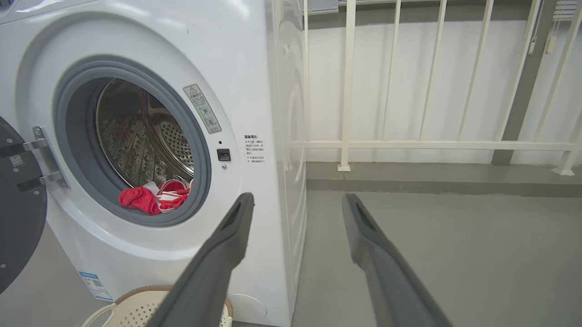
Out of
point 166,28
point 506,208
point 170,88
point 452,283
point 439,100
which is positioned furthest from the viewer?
point 439,100

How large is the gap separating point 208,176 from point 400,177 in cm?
108.1

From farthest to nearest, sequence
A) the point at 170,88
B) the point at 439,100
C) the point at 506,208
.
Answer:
the point at 439,100
the point at 506,208
the point at 170,88

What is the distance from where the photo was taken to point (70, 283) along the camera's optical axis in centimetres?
75.5

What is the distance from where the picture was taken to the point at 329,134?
4.333 ft

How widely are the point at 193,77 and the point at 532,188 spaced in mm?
1530

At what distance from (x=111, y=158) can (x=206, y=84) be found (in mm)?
402

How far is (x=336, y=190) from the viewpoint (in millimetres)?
1256

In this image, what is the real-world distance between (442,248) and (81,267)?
3.755 feet

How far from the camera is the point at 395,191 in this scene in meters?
1.197

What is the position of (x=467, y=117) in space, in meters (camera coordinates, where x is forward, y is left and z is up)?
(1.163, -0.952, 0.338)

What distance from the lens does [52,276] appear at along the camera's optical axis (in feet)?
2.595

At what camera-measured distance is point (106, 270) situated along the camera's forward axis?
575 millimetres

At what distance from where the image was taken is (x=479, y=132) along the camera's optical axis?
1.202 metres

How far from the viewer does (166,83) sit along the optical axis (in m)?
0.363

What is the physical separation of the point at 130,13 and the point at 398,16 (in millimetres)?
1186

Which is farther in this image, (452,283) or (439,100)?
(439,100)

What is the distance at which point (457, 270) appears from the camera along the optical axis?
704 millimetres

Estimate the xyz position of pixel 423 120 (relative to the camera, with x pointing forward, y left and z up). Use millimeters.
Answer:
(1183, -718, 324)

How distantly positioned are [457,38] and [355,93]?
53.1cm

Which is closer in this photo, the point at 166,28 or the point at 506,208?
the point at 166,28

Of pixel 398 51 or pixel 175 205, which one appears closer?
pixel 175 205

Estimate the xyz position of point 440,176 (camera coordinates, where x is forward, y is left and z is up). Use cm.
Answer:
(117.2, -80.7, 1.9)
